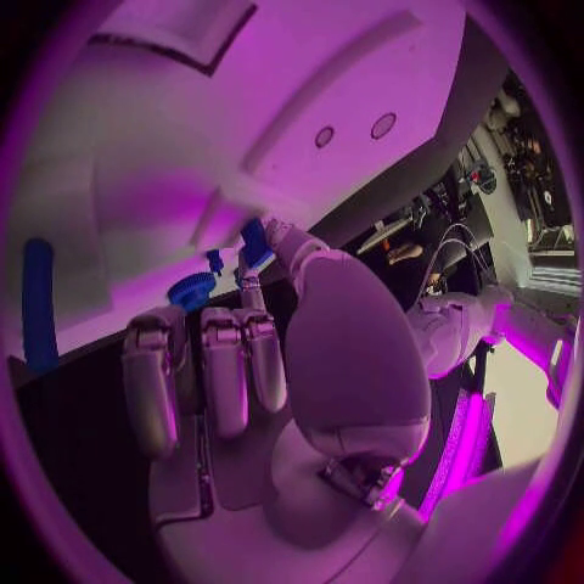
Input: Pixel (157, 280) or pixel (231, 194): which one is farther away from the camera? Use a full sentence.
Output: Of pixel (157, 280) and pixel (231, 194), the more remote from the camera is pixel (157, 280).
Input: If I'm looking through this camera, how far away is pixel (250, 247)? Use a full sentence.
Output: The distance from the camera to pixel (250, 247) comes out to 12.2 cm.
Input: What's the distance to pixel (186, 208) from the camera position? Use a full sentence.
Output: In this image, the depth of pixel (186, 208) is roughly 8.2 cm.
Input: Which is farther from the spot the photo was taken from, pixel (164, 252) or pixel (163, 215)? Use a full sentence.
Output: Measured from the camera, the farther of pixel (164, 252) and pixel (163, 215) is pixel (164, 252).
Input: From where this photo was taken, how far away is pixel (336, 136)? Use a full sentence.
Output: The camera is separated from pixel (336, 136) by 8.0 cm.
